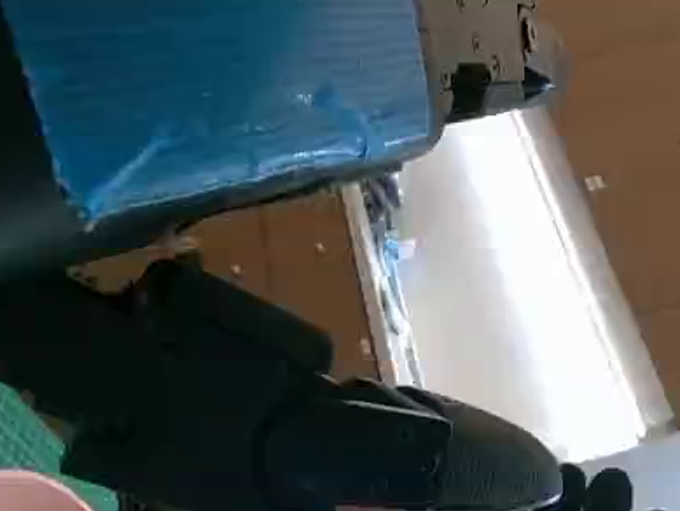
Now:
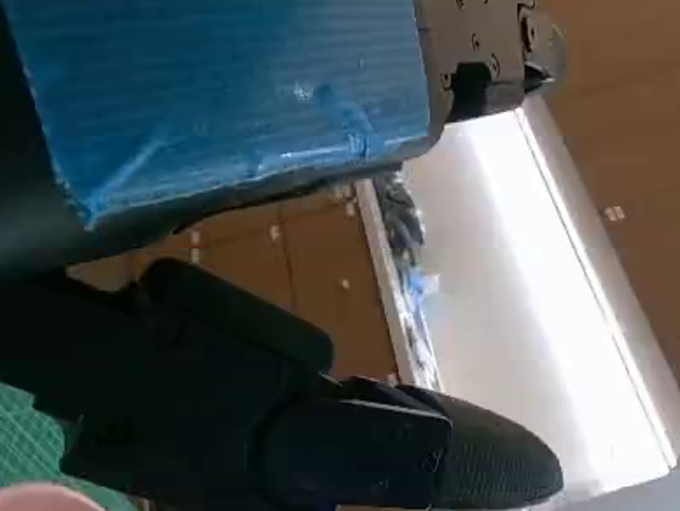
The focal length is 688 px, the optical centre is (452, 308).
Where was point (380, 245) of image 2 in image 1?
[356, 209]
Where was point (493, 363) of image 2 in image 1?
[468, 330]
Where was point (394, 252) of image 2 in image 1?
[370, 215]
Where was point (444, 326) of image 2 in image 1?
[419, 292]
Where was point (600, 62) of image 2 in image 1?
[585, 27]
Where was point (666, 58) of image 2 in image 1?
[652, 26]
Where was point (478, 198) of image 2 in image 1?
[457, 163]
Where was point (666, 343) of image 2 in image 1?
[641, 315]
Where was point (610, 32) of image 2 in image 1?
out of view
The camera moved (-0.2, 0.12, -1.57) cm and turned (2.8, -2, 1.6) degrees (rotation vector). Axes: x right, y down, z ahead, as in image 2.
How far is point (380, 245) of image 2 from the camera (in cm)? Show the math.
In image 1: (356, 209)
Lens distortion: small
Corrected for the turn = (356, 209) rotated by (-2.8, 2, -1.6) degrees = (379, 246)
Shift in x = 379 − 380 = -1 px, too small to triangulate
Estimated depth ≈ 219.3 cm
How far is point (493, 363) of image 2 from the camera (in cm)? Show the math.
In image 1: (468, 330)
Lens distortion: small
Corrected for the turn = (468, 330) rotated by (-2.8, 2, -1.6) degrees = (493, 363)
Shift in x = 493 − 493 = 0 px, too small to triangulate
Estimated depth ≈ 212.7 cm
